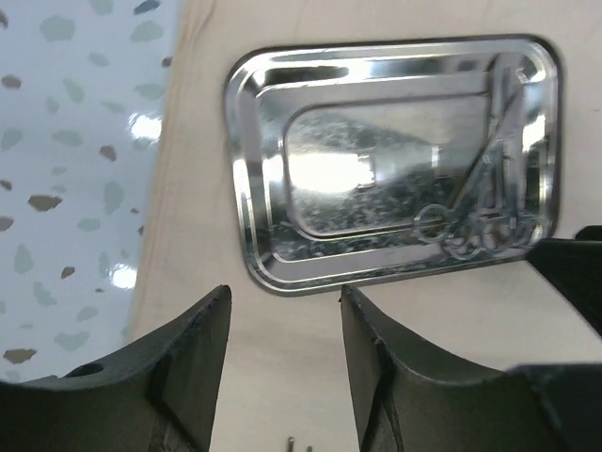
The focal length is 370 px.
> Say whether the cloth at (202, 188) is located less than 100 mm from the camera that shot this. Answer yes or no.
no
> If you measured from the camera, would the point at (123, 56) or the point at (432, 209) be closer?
the point at (123, 56)
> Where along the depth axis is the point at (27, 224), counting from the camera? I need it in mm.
234 mm
